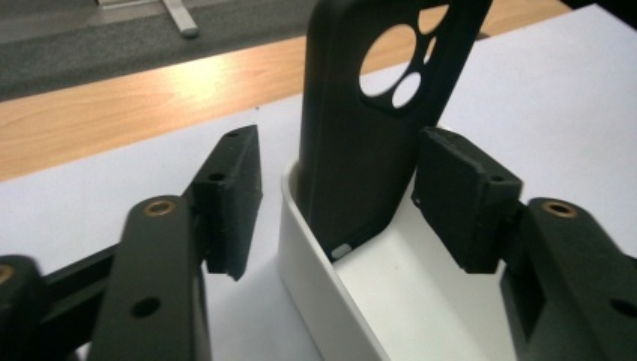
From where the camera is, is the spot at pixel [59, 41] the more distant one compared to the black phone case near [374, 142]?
Yes
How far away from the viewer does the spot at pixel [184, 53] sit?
133.7cm
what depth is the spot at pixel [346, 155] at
14.4cm
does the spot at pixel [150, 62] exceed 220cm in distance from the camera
No
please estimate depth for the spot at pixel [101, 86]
29.6cm
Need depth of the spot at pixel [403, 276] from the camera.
21.9cm
